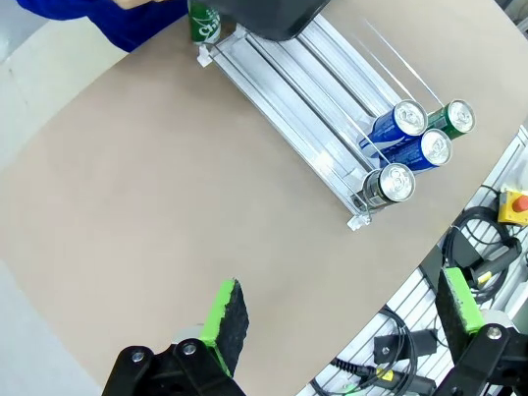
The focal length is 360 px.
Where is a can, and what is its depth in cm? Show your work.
Pixel: (454, 120)
Edges: (443, 107), (460, 136)
Span in pixels = √((460 - 443)² + (136 - 107)²) = 34 px
True span ≈ 4.9 cm
Depth = focal length · true span / span in pixels = 360 · 4.9 / 34 = 51.9 cm
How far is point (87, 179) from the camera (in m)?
0.473
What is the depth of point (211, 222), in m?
0.512
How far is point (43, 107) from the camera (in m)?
1.232
